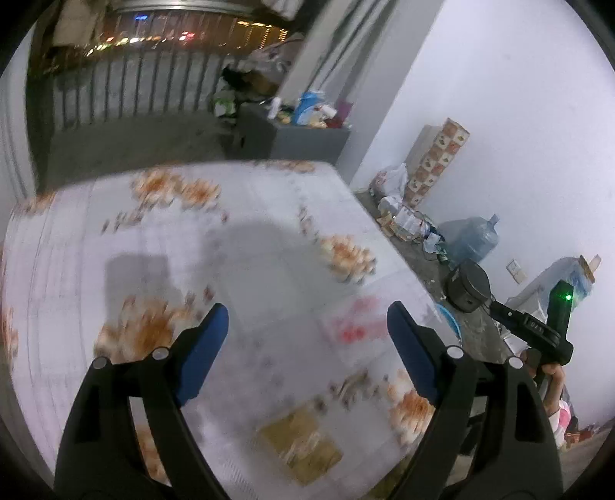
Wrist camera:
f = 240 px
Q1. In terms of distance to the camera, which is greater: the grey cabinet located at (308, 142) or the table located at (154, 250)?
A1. the grey cabinet

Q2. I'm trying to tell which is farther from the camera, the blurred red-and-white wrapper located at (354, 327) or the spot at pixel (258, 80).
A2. the spot at pixel (258, 80)

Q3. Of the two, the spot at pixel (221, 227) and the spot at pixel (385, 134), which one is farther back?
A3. the spot at pixel (385, 134)

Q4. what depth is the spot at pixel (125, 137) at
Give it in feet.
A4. 4.0 feet

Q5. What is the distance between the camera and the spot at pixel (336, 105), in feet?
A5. 4.1 feet

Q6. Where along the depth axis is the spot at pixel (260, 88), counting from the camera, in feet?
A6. 4.4 feet

